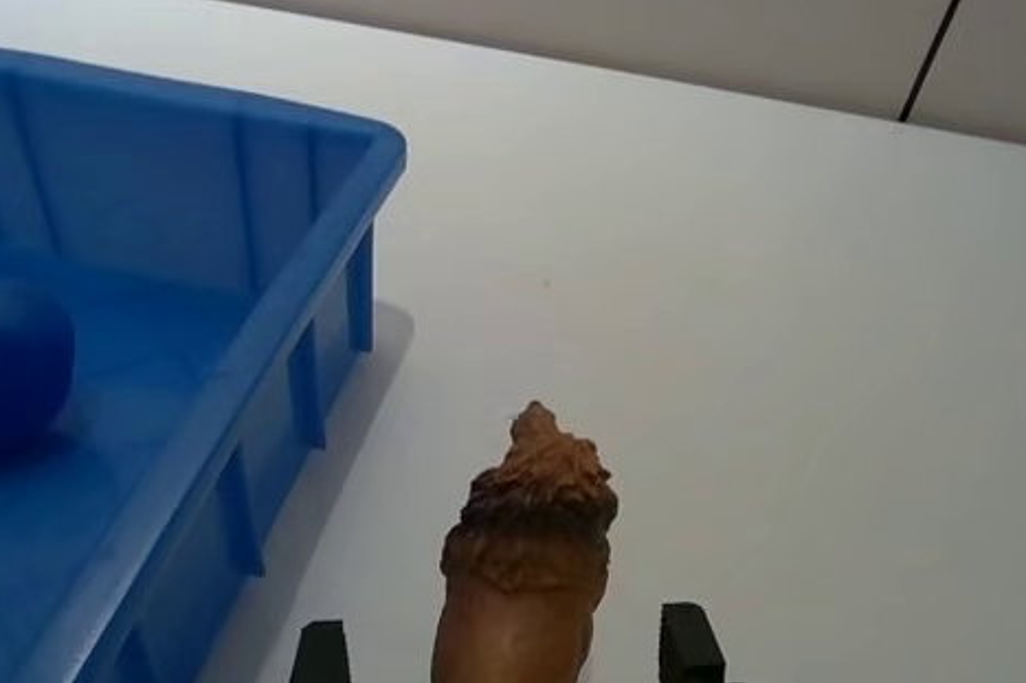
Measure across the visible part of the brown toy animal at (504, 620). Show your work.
Real size ≈ 2.9 cm
Opposite edges: (444, 610), (589, 635)
Size in pixels = √((589 - 444)² + (635 - 610)²) = 147 px
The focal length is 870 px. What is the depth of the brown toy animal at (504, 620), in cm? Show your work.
Distance from the camera = focal length · real size / size in pixels = 870 · 2.9 / 147 = 17.2 cm
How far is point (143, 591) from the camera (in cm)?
14.3
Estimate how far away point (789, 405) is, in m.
0.30
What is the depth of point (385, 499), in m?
0.25
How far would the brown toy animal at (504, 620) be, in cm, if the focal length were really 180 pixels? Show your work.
Distance from the camera = focal length · real size / size in pixels = 180 · 2.9 / 147 = 3.6 cm
